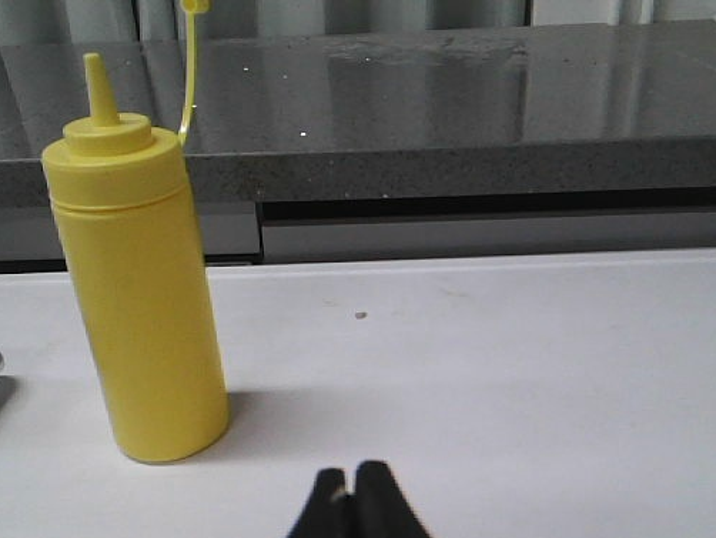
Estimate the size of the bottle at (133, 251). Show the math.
True size: about 20.1 cm
Edges: (88, 54), (181, 457)
Apparent size = sqrt((181 - 88)^2 + (457 - 54)^2) = 414 px
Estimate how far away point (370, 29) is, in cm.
113.0
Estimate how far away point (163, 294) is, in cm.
32.9
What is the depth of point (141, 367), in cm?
34.4
